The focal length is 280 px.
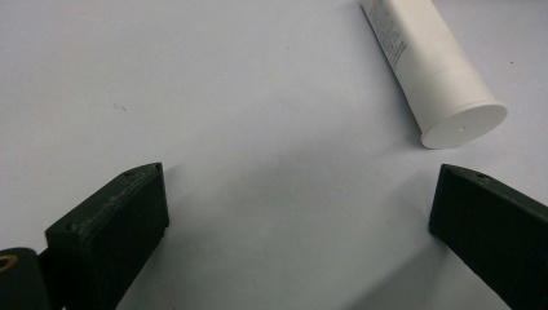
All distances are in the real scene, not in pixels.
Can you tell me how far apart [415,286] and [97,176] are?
0.118m

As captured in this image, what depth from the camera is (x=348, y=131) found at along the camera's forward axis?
113mm

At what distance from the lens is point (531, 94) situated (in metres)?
0.120

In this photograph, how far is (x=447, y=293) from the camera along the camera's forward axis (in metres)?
0.086

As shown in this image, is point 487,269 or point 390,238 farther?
point 390,238

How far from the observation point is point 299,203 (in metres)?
0.100

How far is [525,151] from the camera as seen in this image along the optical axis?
107mm

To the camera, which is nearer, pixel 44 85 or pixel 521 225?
pixel 521 225

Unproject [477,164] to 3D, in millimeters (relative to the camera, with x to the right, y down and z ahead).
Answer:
(78, 4, 105)

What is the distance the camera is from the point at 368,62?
0.130 meters

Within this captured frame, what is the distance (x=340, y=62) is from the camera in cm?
13.0

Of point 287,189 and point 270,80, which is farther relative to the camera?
point 270,80

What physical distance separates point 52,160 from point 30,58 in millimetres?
64

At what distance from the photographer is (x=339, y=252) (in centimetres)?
9.2

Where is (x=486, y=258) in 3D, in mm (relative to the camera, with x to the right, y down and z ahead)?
(53, 26, 68)

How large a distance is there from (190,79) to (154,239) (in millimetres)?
76

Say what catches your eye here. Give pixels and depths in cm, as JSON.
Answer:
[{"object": "tube", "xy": [432, 71], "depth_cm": 9.9}]

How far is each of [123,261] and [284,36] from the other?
0.389 feet
